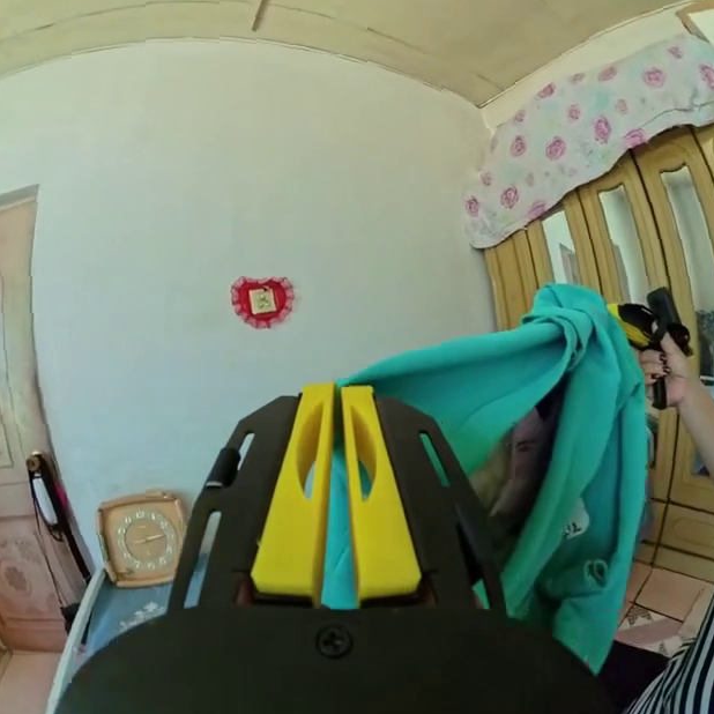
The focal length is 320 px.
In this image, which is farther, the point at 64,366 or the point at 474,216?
the point at 474,216

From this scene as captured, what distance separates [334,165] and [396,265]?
64.2 centimetres

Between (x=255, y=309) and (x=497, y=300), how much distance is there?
1.560 metres

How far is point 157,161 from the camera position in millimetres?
1199

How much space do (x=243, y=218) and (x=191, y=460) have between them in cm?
111.6

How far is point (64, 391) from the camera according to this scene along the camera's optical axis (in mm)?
1014

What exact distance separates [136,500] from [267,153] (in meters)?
1.737

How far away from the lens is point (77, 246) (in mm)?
1050

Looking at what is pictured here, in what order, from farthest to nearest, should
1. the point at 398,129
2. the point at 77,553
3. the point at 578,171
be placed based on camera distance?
the point at 398,129 > the point at 578,171 > the point at 77,553

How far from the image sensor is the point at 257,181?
141.4 centimetres

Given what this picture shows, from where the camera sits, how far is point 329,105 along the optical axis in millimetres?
1586

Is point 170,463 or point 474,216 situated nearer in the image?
point 170,463

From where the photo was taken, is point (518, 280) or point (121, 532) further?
point (518, 280)

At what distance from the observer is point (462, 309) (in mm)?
2010

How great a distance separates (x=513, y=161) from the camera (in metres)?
1.660

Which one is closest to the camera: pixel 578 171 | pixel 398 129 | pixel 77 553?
pixel 77 553

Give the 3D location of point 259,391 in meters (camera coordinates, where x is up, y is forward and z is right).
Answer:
(-0.147, 1.403, -0.436)

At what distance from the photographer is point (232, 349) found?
4.458ft

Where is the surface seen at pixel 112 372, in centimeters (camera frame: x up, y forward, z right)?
(-3.8, 111.8, -101.6)

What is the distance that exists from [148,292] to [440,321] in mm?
1556

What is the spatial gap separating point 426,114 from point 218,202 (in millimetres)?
1600

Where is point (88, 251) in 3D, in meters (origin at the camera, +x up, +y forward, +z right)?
(0.500, 1.074, -1.143)

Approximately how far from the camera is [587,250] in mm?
1460
